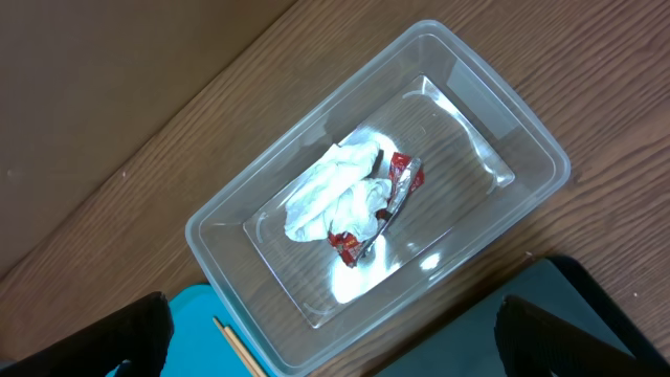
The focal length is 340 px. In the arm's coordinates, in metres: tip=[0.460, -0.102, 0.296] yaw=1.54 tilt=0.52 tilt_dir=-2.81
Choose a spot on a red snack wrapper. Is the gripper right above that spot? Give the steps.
Red snack wrapper: pixel (342, 241)
Spot straight below the gripper: (384, 232)
Error right in the picture ~ -0.044 m
Error up in the picture ~ -0.008 m
Picture right, in the arm's axes = (cos(yaw), sin(yaw)) = (cos(1.54), sin(1.54)) = (0.031, 1.000)
Picture up, in the arm's axes = (-sin(yaw), cos(yaw)) = (-1.000, 0.031)
Move = error right * picture right + error up * picture up = -0.044 * (0.031, 1.000) + (-0.008) * (-1.000, 0.031) = (0.007, -0.044) m
Target = tip + move = (0.460, -0.102) + (0.007, -0.044) = (0.467, -0.146) m
Length of the move = sqrt(0.007**2 + (-0.044)**2) = 0.045 m
Lined up (within 0.02 m)? 0.045 >= 0.02, so no
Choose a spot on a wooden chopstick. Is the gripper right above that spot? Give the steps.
Wooden chopstick: pixel (236, 344)
Spot straight below the gripper: (384, 232)
Error right in the picture ~ -0.181 m
Error up in the picture ~ -0.142 m
Picture right, in the arm's axes = (cos(yaw), sin(yaw)) = (cos(1.54), sin(1.54)) = (0.031, 1.000)
Picture up, in the arm's axes = (-sin(yaw), cos(yaw)) = (-1.000, 0.031)
Move = error right * picture right + error up * picture up = -0.181 * (0.031, 1.000) + (-0.142) * (-1.000, 0.031) = (0.136, -0.185) m
Target = tip + move = (0.460, -0.102) + (0.136, -0.185) = (0.596, -0.287) m
Length of the move = sqrt(0.136**2 + (-0.185)**2) = 0.230 m
Lined up (within 0.02 m)? 0.230 >= 0.02, so no
